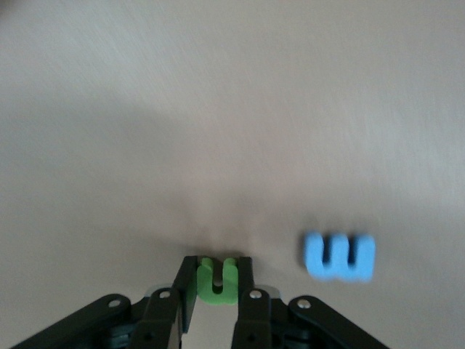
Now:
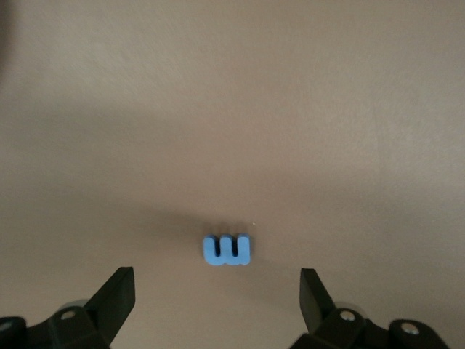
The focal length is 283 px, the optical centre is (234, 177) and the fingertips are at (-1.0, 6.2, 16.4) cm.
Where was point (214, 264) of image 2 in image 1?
[320, 278]
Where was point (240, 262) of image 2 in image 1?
[358, 277]
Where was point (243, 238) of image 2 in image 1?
[365, 239]
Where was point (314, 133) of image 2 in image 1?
out of view
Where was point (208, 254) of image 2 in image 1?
[313, 262]
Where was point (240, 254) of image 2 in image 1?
[359, 265]
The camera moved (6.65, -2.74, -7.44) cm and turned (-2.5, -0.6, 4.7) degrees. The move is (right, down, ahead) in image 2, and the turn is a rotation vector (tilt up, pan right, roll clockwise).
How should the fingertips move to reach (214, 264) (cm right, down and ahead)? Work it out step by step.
Same point in image 1: (320, 278)
Lens distortion: small
Without the rotation = (320, 278) rotated by (2.5, 0.6, -4.7) degrees = (329, 257)
Shift in x = 329 - 214 = 115 px
Pixels from centre = 329 - 234 = 95 px
Depth = (focal length * move right - pixels from centre * move ahead) / shift = (283 * 6.65 - 95 * (-7.44)) / 115 = (1881.95 - (-706.8)) / 115 = 2588.75 / 115 = 22.5 cm
Right of the camera = (x - centre x) * depth / focal length = (214 - 234) * 22.5 / 283 = -1.6 cm
Down from the camera = (y - centre y) * depth / focal length = (264 - 177) * 22.5 / 283 = 6.9 cm
Offset = (right, down, depth) - fingertips = (-1.6, 6.9, 22.5) - (-1.0, 6.2, 16.4) = (-0.6, 0.7, 6.1) cm
Between the fingers? no
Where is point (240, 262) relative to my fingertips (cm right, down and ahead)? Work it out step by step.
Same point in image 1: (358, 277)
Lens distortion: small
Without the rotation = (358, 277) rotated by (2.5, 0.6, -4.7) degrees = (367, 253)
Shift in x = 367 - 240 = 127 px
Pixels from centre = 367 - 234 = 133 px
Depth = (focal length * move right - pixels from centre * move ahead) / shift = (283 * 6.65 - 133 * (-7.44)) / 127 = (1881.95 - (-989.52)) / 127 = 2871.47 / 127 = 22.6 cm
Right of the camera = (x - centre x) * depth / focal length = (240 - 234) * 22.6 / 283 = 0.5 cm
Down from the camera = (y - centre y) * depth / focal length = (262 - 177) * 22.6 / 283 = 6.8 cm
Offset = (right, down, depth) - fingertips = (0.5, 6.8, 22.6) - (-1.0, 6.2, 16.4) = (1.5, 0.6, 6.2) cm
Between the fingers? no
